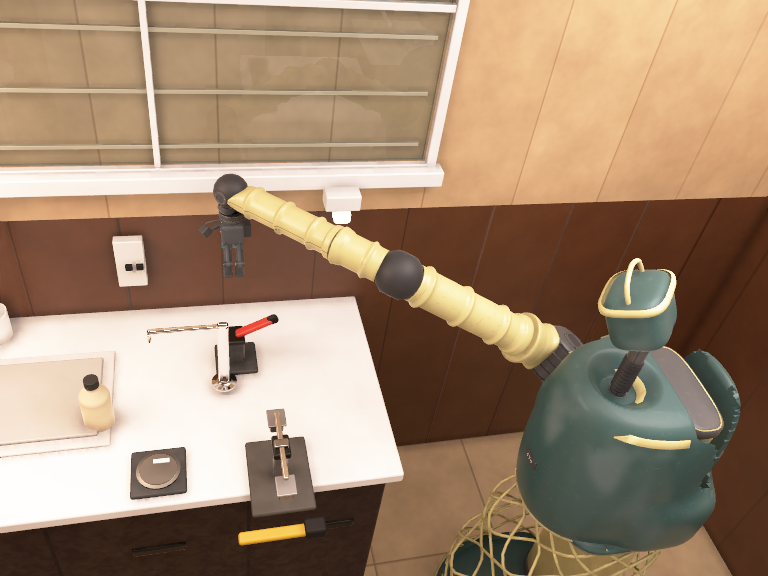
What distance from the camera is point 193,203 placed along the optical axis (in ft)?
6.592

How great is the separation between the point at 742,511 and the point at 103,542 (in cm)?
230.3

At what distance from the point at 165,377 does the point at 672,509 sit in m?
1.384

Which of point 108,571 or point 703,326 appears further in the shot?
point 703,326

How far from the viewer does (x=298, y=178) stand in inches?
77.54

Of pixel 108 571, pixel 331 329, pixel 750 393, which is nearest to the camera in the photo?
pixel 108 571

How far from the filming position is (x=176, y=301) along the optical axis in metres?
2.245

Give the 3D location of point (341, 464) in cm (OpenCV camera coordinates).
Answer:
(-11.4, 47.1, 192.1)

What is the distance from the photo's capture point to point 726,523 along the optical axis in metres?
2.861

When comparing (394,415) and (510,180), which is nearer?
(510,180)

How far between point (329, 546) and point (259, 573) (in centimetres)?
23.4

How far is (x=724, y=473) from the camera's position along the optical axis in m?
2.855

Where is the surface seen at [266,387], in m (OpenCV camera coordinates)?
(-0.339, 0.287, 2.077)

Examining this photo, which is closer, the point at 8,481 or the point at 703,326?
the point at 8,481

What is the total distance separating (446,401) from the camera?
2943 mm

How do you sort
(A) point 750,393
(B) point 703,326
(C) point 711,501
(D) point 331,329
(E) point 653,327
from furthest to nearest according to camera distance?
1. (B) point 703,326
2. (A) point 750,393
3. (D) point 331,329
4. (C) point 711,501
5. (E) point 653,327

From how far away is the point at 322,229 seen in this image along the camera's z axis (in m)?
1.671

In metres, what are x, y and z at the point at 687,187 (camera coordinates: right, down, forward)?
(1.013, -0.335, 2.400)

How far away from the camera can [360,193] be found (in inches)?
79.30

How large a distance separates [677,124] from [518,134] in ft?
1.710

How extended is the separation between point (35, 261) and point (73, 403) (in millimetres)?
423

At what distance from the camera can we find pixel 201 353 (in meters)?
2.139

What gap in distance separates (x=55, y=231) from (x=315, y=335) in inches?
31.53
